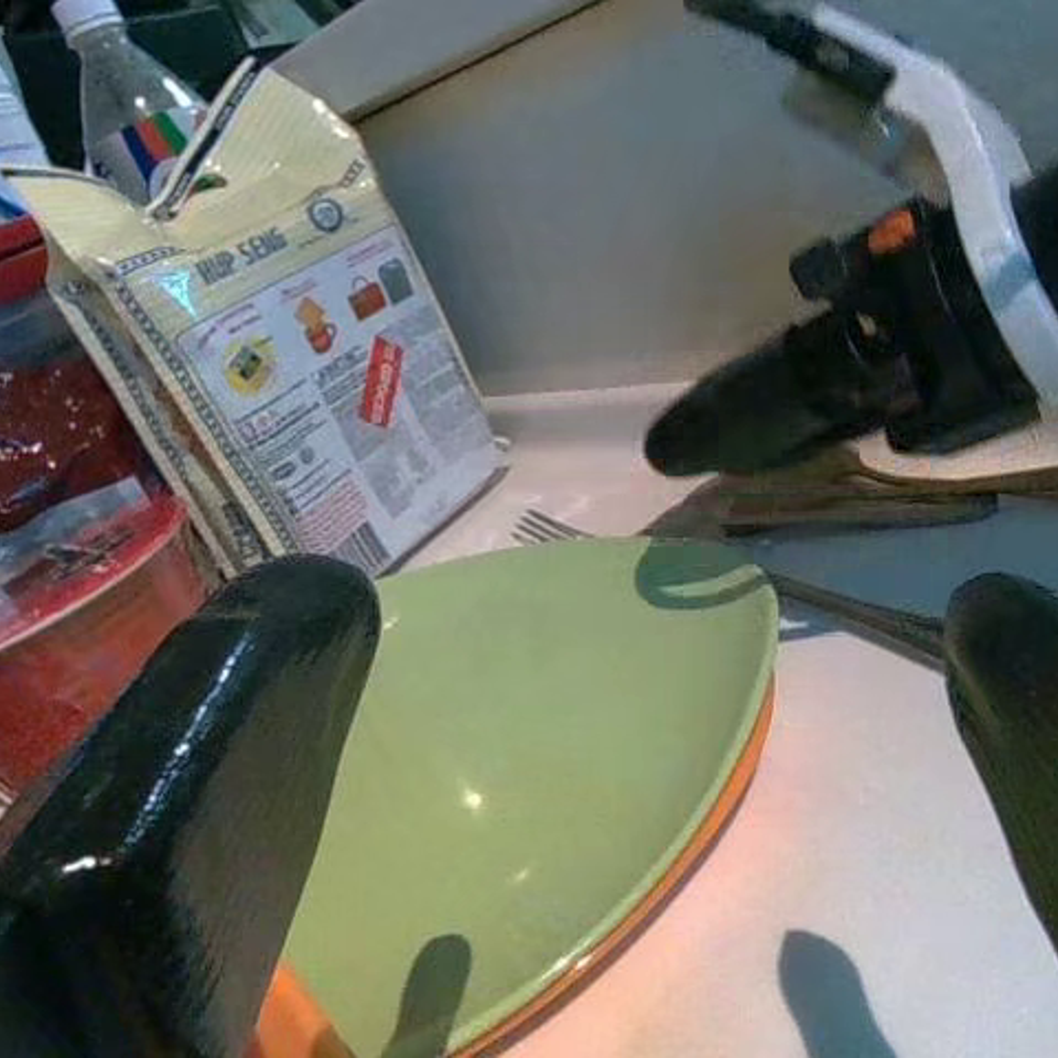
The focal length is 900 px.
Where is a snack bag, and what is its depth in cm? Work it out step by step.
Pixel: (261, 320)
Edges: (126, 405), (418, 266)
Size in pixels = √((418 − 126)² + (405 − 266)²) = 323 px
Physical size ≈ 15.2 cm
Distance = focal length × physical size ÷ size in pixels = 900 × 15.2 ÷ 323 = 42.4 cm
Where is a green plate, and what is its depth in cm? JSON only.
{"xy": [556, 726], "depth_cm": 27.4}
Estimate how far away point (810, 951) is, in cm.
19.0
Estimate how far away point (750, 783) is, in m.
0.23
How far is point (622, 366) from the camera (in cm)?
45.3
